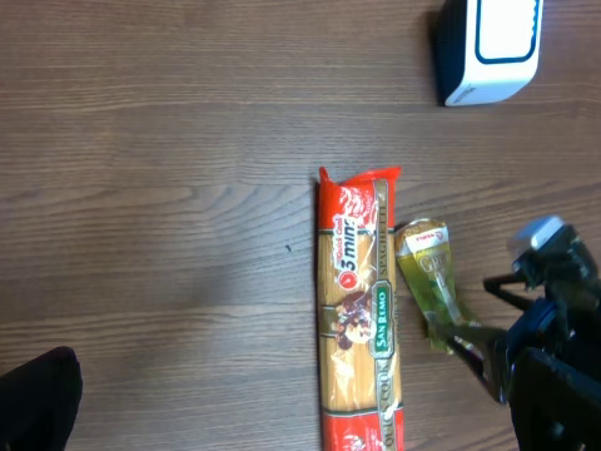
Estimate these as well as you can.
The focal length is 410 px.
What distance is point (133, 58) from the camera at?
Approximately 416 mm.
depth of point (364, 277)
Approximately 412 mm.
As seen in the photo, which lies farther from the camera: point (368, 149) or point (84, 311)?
Point (368, 149).
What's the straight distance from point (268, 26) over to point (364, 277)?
Approximately 293 mm.
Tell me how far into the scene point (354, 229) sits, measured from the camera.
Approximately 412 mm.
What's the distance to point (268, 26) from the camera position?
Approximately 449 mm.
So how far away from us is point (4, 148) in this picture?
Approximately 384 mm.
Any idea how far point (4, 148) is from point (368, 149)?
Approximately 374 mm.
